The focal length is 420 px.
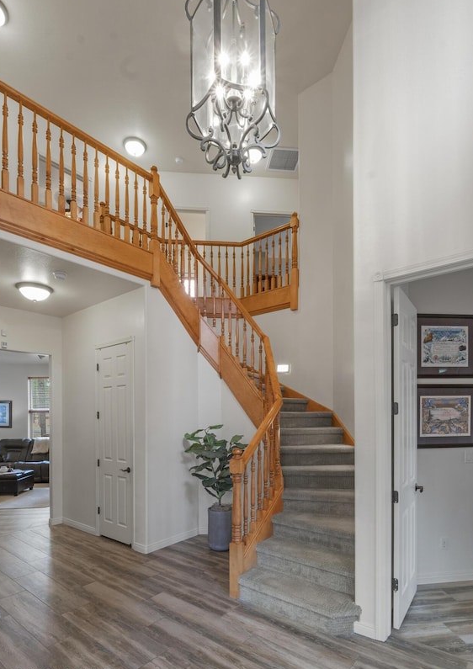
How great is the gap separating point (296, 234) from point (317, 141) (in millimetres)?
1346

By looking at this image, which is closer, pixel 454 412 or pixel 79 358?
pixel 454 412

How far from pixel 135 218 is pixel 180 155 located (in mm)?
3879

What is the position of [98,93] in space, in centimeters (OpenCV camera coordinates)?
(-197, -344, 601)

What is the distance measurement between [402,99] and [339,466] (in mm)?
3180

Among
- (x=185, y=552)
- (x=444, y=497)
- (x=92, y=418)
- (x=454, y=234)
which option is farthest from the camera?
(x=92, y=418)

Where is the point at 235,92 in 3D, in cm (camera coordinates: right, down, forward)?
(-1, -131, 227)

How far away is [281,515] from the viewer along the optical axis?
3.72 metres

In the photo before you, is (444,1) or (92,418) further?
(92,418)

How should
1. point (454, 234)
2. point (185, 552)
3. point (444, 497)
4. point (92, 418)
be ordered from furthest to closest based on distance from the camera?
point (92, 418)
point (185, 552)
point (444, 497)
point (454, 234)

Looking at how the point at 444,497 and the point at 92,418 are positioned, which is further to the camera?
the point at 92,418

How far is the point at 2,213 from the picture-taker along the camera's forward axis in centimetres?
325

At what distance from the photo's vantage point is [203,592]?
11.3 ft

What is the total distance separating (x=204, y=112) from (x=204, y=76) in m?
0.19

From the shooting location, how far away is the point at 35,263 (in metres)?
3.82

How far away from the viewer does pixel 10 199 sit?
330cm

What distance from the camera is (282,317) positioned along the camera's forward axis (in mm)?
6476

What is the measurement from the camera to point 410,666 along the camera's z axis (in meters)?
2.50

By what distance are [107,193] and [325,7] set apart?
10.7 feet

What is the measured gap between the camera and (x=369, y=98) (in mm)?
2869

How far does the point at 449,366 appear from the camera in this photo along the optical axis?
3759 mm

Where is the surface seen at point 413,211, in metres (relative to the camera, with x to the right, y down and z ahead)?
(1.10, -0.76, 2.58)

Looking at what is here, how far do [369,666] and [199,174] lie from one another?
7.77 metres
